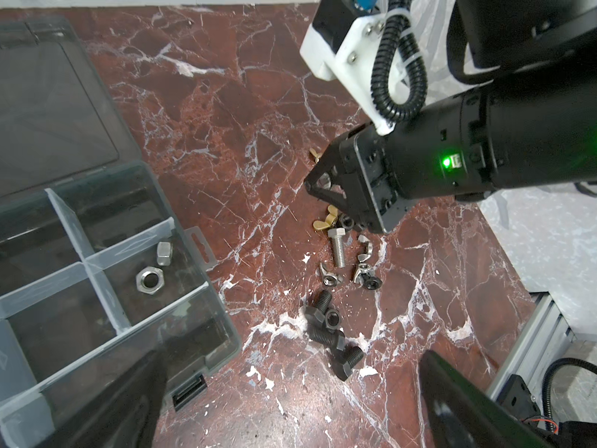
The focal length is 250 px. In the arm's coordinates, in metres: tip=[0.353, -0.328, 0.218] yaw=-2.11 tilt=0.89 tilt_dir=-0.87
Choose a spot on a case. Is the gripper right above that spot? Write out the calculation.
Case: at (217, 340)
Going straight down, the gripper lands at: (222, 340)
Gap right in the picture ~ -0.005 m
Gap up in the picture ~ -0.001 m
Picture right, in the arm's axes = (cos(yaw), sin(yaw)) = (cos(-2.11), sin(-2.11)) = (-0.513, -0.858)
Picture up, in the arm's axes = (-sin(yaw), cos(yaw)) = (0.858, -0.513)
Move = gap right * picture right + gap up * picture up = -0.005 * (-0.513, -0.858) + (-0.001) * (0.858, -0.513) = (0.002, 0.005) m
Target = tip + move = (0.353, -0.328) + (0.002, 0.005) = (0.355, -0.323) m
Length of the move = sqrt(0.002**2 + 0.005**2) = 0.005 m
Lined up (within 0.02 m)? 0.005 < 0.02, so yes
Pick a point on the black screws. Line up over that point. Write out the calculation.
Black screws: at (325, 329)
Going straight down, the gripper lands at: (222, 340)
Gap right in the picture ~ 0.121 m
Gap up in the picture ~ 0.008 m
Picture right, in the arm's axes = (cos(yaw), sin(yaw)) = (cos(-2.11), sin(-2.11)) = (-0.513, -0.858)
Picture up, in the arm's axes = (-sin(yaw), cos(yaw)) = (0.858, -0.513)
Move = gap right * picture right + gap up * picture up = 0.121 * (-0.513, -0.858) + 0.008 * (0.858, -0.513) = (-0.055, -0.108) m
Target = tip + move = (0.353, -0.328) + (-0.055, -0.108) = (0.298, -0.436) m
Length of the move = sqrt((-0.055)**2 + (-0.108)**2) = 0.121 m
Lined up before the move (within 0.02 m)? 0.121 >= 0.02, so no
